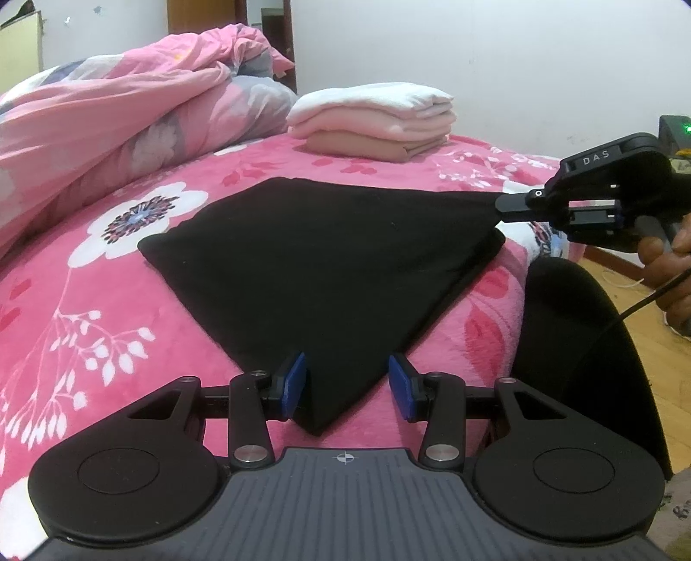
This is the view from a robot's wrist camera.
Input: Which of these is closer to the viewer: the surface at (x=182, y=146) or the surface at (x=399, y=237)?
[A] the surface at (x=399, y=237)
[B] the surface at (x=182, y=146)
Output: A
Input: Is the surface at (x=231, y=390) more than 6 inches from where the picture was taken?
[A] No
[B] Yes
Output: A
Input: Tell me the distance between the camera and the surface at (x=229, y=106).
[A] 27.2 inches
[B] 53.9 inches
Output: A
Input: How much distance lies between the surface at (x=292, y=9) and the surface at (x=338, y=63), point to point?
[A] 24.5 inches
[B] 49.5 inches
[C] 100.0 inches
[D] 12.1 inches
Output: A
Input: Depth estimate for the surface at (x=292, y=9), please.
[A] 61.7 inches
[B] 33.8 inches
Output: A
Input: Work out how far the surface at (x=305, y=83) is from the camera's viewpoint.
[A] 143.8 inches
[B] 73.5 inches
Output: B
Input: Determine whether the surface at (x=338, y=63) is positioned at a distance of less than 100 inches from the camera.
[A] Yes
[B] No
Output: A
